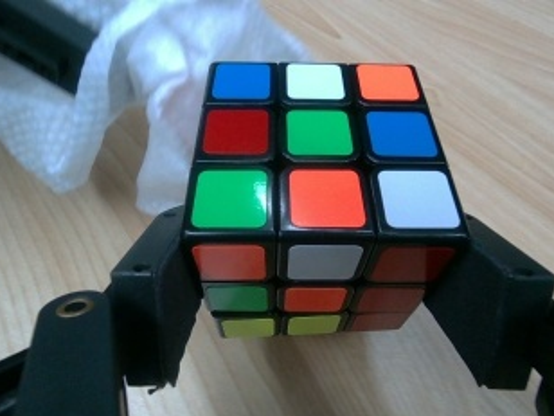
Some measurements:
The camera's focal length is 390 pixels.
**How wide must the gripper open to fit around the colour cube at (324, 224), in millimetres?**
49 mm or so.

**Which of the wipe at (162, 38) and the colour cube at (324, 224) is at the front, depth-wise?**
Should be the colour cube.

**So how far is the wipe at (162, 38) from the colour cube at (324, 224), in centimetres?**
About 7.9 cm apart.

